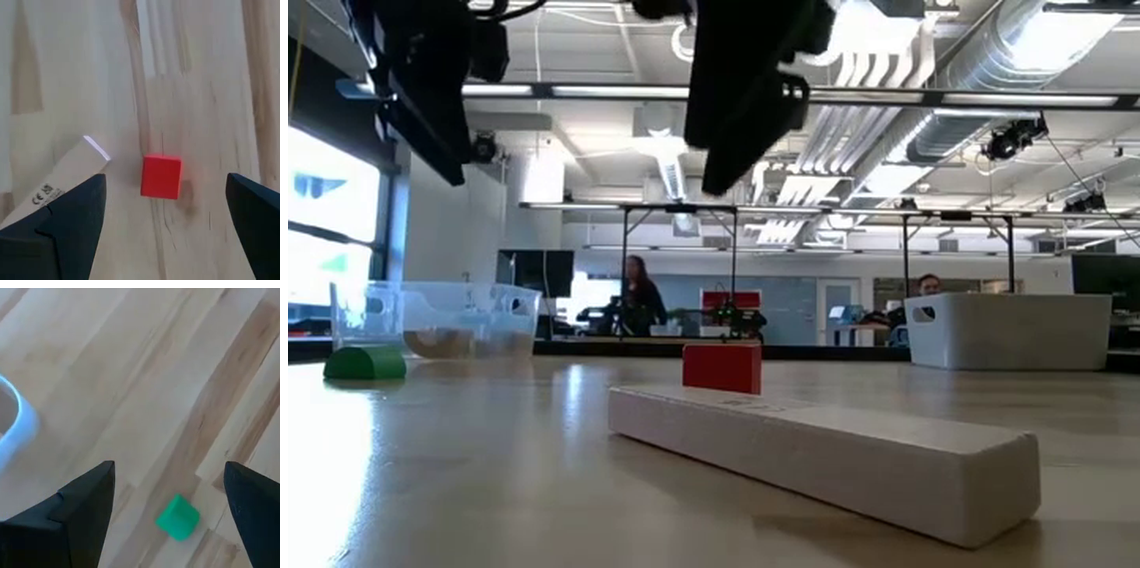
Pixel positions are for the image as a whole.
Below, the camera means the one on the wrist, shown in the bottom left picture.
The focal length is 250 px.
> how wide is the green block at (178, 517), more than 2 cm? Return a boolean.
True
> From where this photo was taken, how far away is the green block at (178, 517)? (Unit: cm) No need to be exact.
26 cm.
